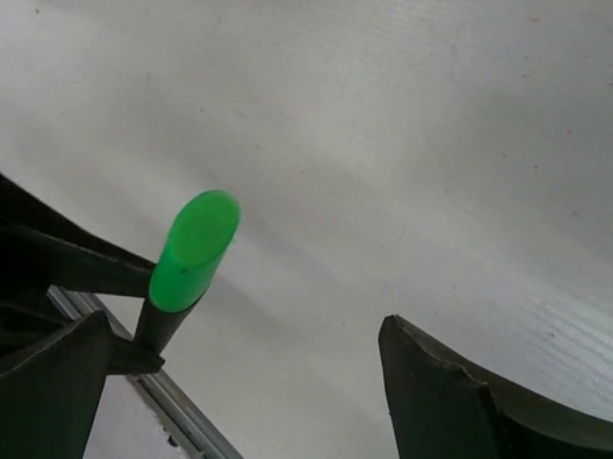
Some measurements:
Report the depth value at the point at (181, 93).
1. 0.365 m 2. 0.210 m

1

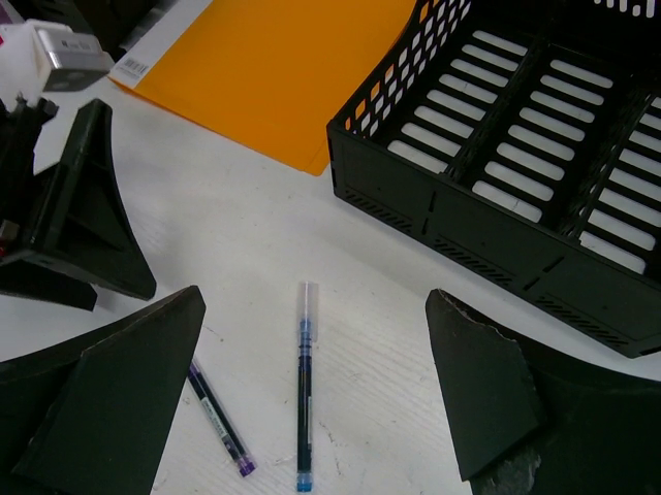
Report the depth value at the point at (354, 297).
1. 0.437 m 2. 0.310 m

2

